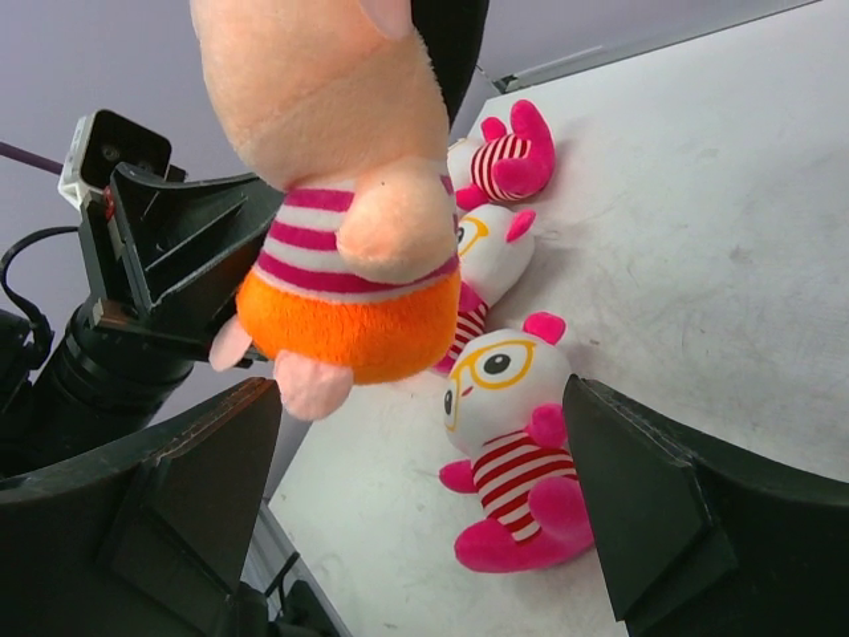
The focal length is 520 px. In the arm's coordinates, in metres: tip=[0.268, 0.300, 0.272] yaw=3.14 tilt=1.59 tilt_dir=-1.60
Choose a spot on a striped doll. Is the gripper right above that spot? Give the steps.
Striped doll: at (508, 377)
Spot straight below the gripper: (767, 576)
Offset right in the image ≈ -0.096 m
Offset up in the image ≈ 0.144 m
Image right, in the arm's axes = (cos(yaw), sin(yaw)) = (cos(3.14), sin(3.14)) = (-1.000, 0.002)
Image up, in the arm's axes = (-sin(yaw), cos(yaw)) = (-0.002, -1.000)
Move = offset right × image right + offset up × image up = -0.096 × (-1.000, 0.002) + 0.144 × (-0.002, -1.000) = (0.096, -0.144) m
New position = tip + move = (0.268, 0.300) + (0.096, -0.144) = (0.364, 0.156) m
Distance to move = √(0.096² + (-0.144)²) = 0.173 m
Lined up (within 0.02 m)? 0.173 ≥ 0.02, so no
